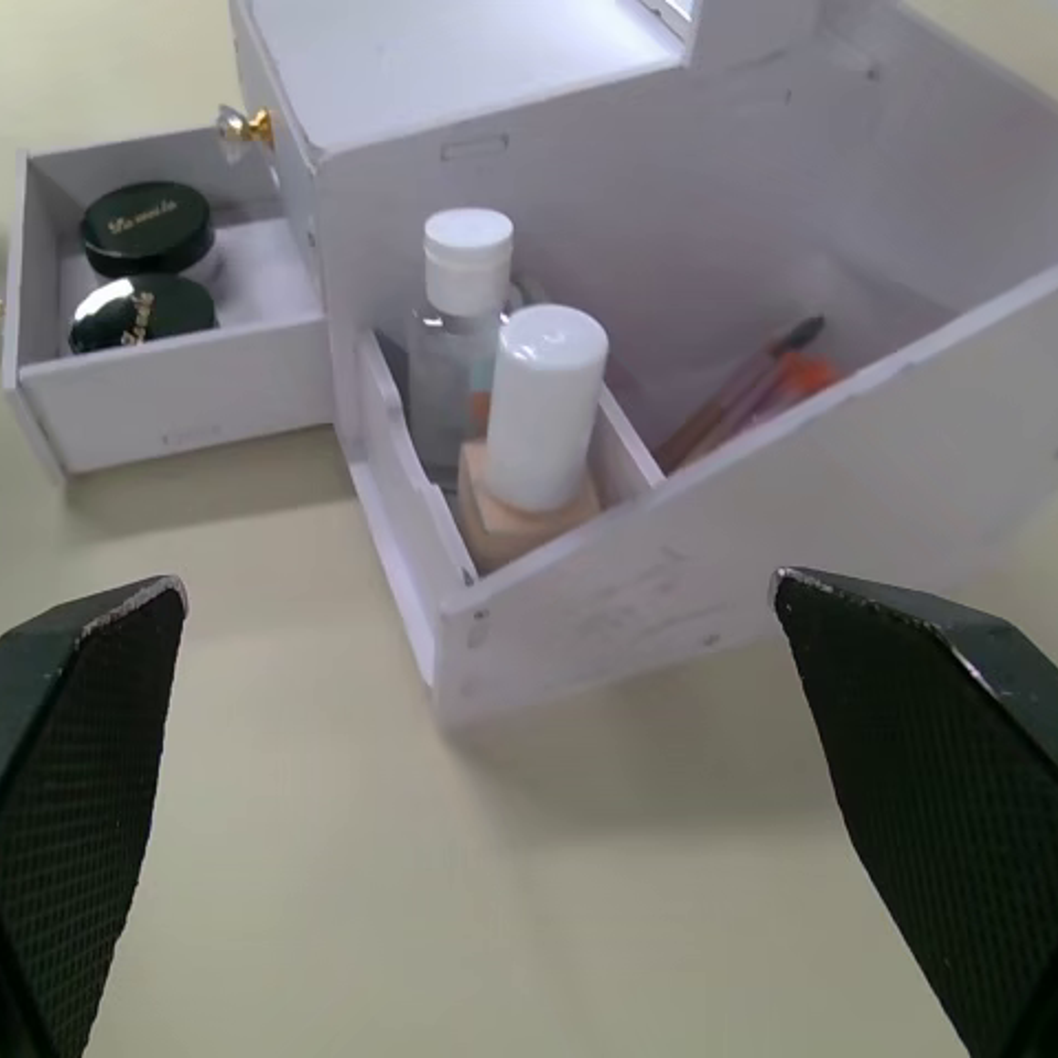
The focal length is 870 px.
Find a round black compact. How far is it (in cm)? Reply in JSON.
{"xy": [142, 230], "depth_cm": 34.2}
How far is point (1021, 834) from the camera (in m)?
0.06
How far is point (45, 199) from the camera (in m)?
0.36
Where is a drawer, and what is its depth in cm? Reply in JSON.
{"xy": [243, 380], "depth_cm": 29.9}
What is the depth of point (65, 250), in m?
0.38
